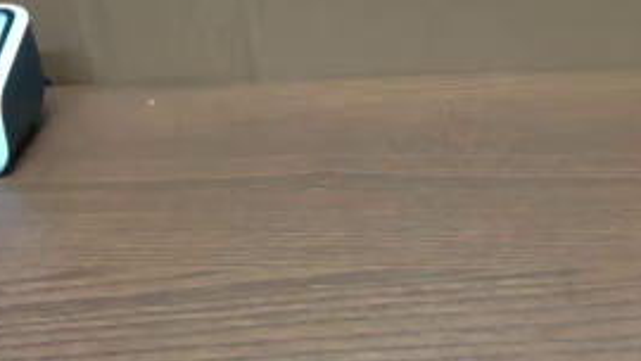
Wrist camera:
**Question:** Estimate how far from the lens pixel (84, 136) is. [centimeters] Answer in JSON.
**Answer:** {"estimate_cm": 59.1}

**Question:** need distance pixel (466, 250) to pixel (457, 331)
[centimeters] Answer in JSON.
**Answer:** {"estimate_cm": 6.1}

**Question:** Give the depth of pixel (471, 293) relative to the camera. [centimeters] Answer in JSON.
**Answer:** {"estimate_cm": 38.7}

